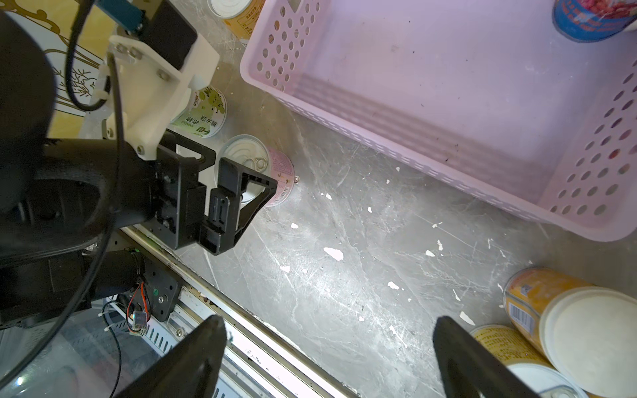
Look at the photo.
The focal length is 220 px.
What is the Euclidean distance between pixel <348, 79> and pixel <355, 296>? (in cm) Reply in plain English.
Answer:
The distance of pixel <348, 79> from pixel <355, 296> is about 25.4 centimeters.
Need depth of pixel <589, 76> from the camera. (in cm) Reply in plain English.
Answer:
The depth of pixel <589, 76> is 21.8 centimeters.
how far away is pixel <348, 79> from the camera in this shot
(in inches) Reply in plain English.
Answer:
The depth of pixel <348, 79> is 11.3 inches.
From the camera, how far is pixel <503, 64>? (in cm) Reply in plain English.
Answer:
From the lens, pixel <503, 64> is about 23.9 centimeters away.
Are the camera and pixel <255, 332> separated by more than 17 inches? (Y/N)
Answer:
N
